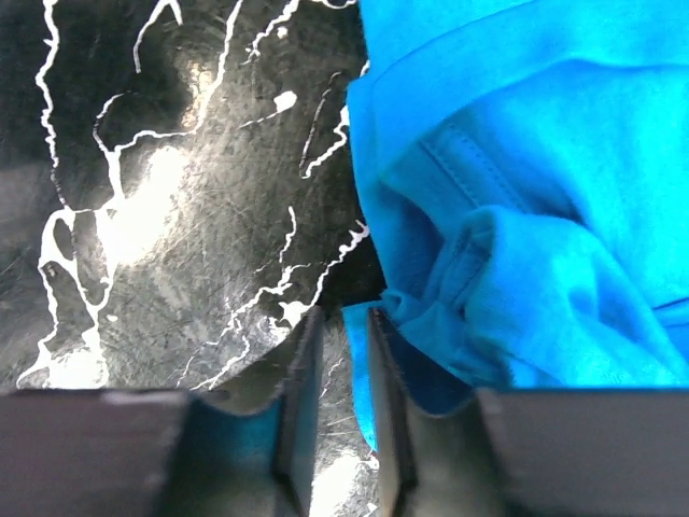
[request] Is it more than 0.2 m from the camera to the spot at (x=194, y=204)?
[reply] nope
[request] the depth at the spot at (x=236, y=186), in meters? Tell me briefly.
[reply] From the viewpoint of this photo, the spot at (x=236, y=186) is 0.134 m away.
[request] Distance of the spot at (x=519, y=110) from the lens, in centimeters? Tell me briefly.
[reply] The distance from the camera to the spot at (x=519, y=110) is 9.7 cm.
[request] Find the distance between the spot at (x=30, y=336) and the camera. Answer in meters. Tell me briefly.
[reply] From the viewpoint of this photo, the spot at (x=30, y=336) is 0.148 m away.
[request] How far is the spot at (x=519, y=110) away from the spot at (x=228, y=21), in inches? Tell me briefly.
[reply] distance from the spot at (x=519, y=110) to the spot at (x=228, y=21) is roughly 3.3 in
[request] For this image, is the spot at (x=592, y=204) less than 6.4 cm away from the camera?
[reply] nope
